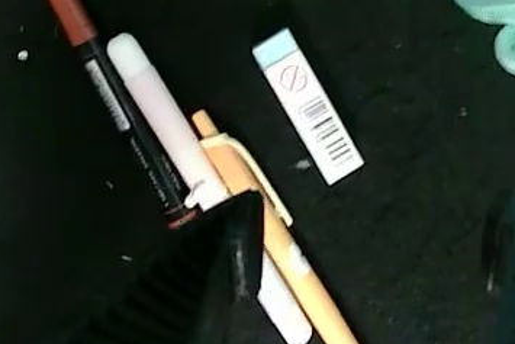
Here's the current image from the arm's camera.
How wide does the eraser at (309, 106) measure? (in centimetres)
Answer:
1.8 centimetres.
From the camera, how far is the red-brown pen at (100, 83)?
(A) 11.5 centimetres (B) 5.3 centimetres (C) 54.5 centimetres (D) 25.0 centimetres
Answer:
(D) 25.0 centimetres
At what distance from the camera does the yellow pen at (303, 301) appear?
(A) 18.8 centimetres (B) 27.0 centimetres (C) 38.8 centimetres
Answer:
(B) 27.0 centimetres
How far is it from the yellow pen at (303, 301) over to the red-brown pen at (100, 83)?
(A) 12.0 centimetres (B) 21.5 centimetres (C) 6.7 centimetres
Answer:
(A) 12.0 centimetres
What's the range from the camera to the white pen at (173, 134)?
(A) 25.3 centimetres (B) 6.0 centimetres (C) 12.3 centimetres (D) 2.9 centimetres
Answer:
(A) 25.3 centimetres
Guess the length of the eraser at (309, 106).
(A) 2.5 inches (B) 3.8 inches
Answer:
(A) 2.5 inches
